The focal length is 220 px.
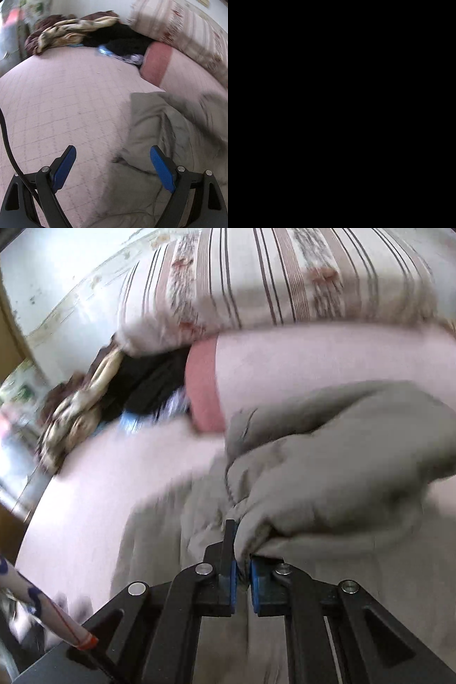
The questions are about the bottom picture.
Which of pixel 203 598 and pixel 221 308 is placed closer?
pixel 203 598

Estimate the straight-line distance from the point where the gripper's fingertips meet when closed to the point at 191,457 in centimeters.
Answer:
35.6

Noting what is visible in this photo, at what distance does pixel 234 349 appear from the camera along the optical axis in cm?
41.8

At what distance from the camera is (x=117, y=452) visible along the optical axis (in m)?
0.529

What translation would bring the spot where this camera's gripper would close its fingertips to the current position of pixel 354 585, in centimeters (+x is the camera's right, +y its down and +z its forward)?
(4.0, 0.4, -6.6)

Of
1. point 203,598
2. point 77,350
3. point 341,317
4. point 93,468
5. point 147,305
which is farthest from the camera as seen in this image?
point 77,350

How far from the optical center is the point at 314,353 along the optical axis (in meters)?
0.361

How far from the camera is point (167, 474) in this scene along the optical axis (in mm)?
444

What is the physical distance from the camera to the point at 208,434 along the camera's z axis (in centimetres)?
51.7

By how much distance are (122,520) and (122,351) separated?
20.26 inches

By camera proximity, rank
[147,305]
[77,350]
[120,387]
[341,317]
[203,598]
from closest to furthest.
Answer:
[203,598] < [341,317] < [147,305] < [120,387] < [77,350]

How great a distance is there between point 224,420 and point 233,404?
4.7 cm

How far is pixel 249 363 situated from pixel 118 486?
39.1 cm

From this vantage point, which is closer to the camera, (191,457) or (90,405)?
(191,457)

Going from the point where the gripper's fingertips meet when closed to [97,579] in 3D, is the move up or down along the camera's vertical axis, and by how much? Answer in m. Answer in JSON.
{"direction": "down", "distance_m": 0.179}

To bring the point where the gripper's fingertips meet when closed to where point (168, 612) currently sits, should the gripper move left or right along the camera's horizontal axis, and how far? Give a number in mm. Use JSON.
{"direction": "left", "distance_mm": 28}

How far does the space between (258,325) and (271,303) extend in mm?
62

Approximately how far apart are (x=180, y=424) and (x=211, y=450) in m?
0.140

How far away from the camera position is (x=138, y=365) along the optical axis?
57.3 cm

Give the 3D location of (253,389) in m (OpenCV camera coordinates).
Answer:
(0.049, -0.134, 0.420)

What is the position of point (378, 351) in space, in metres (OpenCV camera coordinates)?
(0.293, -0.215, 0.314)

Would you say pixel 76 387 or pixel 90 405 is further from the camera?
pixel 76 387

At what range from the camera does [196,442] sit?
19.88 inches

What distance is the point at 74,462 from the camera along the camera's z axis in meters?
0.576

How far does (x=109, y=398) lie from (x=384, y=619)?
808 millimetres

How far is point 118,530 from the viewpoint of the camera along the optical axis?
370 millimetres

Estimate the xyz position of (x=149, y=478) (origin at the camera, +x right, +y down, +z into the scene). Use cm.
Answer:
(-17.1, 4.7, 44.5)
